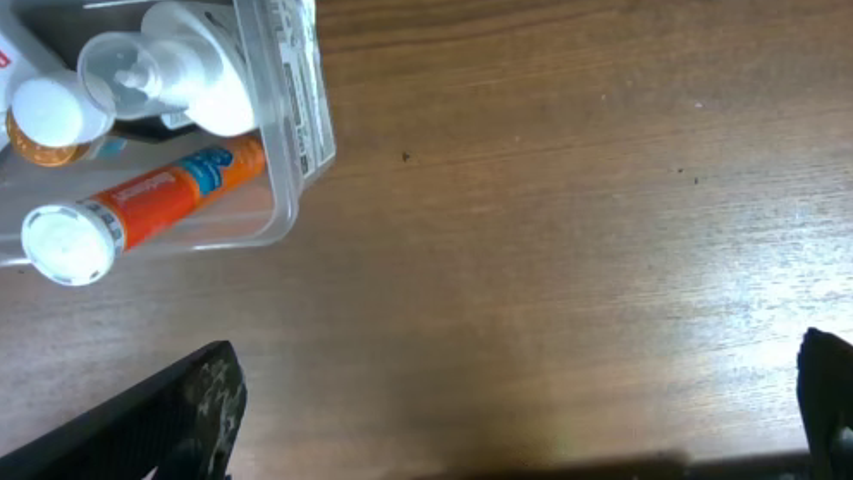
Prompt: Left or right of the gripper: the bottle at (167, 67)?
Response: Easy: left.

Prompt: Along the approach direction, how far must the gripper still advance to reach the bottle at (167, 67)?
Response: Roughly 13.0 cm ahead of the tips.

